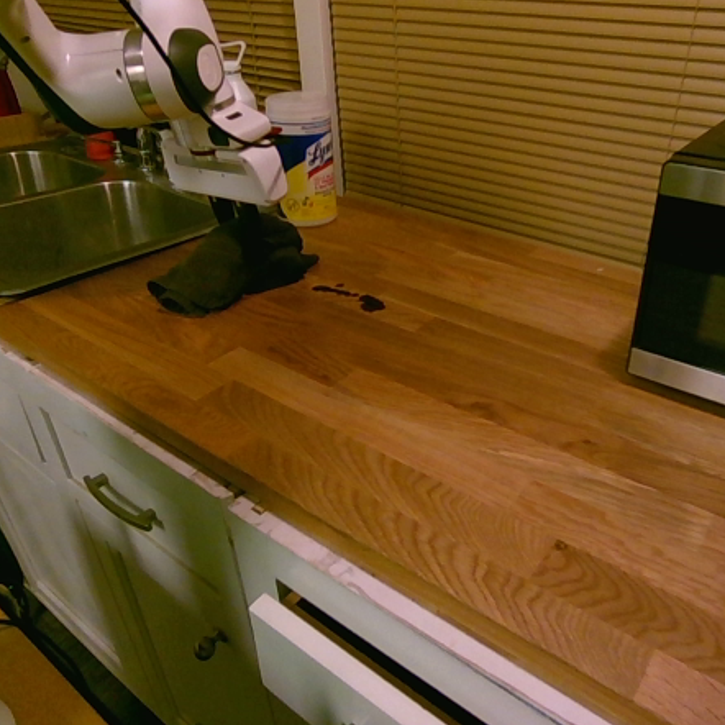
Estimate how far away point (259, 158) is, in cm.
78.0
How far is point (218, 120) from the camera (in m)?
0.773
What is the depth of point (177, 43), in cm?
65.6
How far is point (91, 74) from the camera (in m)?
0.657
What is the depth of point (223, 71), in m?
0.735
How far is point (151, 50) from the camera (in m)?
0.651
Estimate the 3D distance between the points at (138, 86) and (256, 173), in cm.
16.0
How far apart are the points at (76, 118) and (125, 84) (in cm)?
7.2
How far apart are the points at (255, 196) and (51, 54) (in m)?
0.256
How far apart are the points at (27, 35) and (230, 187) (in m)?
0.281
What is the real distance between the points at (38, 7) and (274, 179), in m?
0.283
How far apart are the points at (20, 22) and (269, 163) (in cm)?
28.1
